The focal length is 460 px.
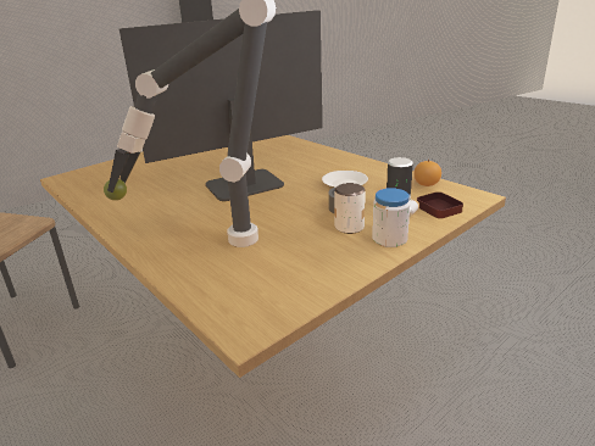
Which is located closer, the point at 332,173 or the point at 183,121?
the point at 183,121

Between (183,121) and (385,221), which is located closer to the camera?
(385,221)

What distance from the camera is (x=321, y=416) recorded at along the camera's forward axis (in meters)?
1.57

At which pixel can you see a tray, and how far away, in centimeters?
[440, 205], 126.7 centimeters

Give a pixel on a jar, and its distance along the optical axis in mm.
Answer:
(390, 217), 1045 mm

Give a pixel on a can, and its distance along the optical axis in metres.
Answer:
(349, 207), 1.115 metres

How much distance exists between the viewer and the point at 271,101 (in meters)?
1.38

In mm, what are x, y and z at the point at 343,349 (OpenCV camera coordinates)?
(179, 495, 1838)

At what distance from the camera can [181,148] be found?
1.30m

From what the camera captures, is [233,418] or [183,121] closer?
[183,121]

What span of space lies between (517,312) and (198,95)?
5.218ft

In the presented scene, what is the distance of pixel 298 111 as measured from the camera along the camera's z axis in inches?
56.51

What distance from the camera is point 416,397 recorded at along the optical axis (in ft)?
5.32

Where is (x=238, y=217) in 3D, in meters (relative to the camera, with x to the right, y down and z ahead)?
(-0.141, -0.014, 1.091)

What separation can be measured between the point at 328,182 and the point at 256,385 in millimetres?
803

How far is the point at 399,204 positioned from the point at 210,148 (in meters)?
0.61

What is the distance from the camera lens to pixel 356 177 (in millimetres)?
1448

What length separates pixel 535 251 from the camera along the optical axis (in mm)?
2411

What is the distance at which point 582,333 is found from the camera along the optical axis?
187.6cm

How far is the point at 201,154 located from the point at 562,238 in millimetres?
1969
